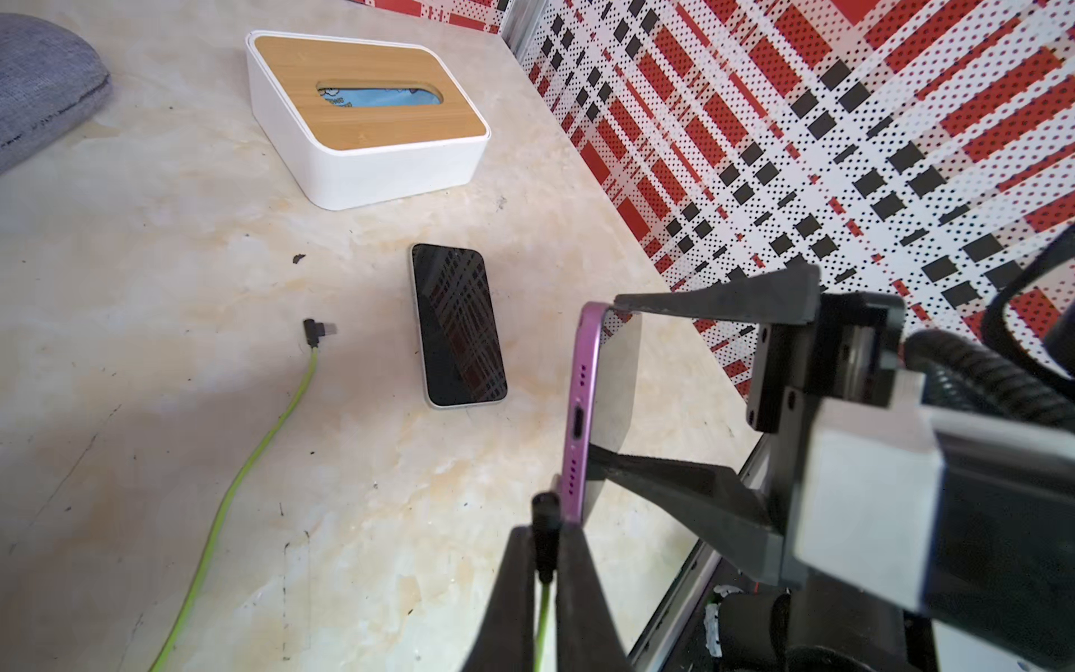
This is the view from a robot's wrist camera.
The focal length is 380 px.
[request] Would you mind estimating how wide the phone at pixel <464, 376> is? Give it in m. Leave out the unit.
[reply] 0.068
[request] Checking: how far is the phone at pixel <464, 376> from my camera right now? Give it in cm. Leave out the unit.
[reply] 31.7
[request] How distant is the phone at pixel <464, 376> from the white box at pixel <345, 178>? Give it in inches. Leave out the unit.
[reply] 7.1
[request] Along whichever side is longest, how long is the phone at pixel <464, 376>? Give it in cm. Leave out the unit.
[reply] 14.5
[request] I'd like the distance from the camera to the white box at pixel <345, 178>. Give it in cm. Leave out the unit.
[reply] 30.7
